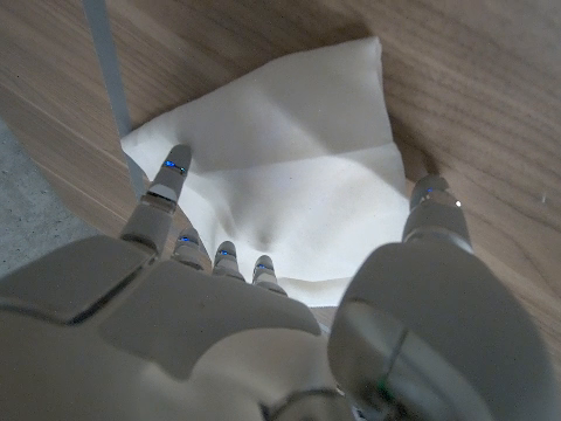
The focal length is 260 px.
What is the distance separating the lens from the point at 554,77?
0.092 metres

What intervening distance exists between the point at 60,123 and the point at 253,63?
25.8 centimetres

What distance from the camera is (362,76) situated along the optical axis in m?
0.110

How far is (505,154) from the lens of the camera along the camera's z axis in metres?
0.115

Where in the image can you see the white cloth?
(279, 176)

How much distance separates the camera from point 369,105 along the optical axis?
114 mm

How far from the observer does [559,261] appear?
139 millimetres

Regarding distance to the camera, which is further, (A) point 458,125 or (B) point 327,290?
(B) point 327,290

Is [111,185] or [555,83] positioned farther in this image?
[111,185]

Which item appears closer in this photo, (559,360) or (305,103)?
(305,103)

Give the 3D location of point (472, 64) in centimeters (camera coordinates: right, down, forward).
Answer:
(7.4, -5.2, 9.9)

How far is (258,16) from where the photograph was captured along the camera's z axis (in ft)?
0.398

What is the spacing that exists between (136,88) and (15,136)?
31.1 cm

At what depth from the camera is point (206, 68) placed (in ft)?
0.501

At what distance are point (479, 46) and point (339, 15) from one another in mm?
54

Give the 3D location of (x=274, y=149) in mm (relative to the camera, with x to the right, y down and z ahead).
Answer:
(-3, -31, 141)

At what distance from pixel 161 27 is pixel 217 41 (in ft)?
0.120

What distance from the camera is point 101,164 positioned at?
0.306 metres
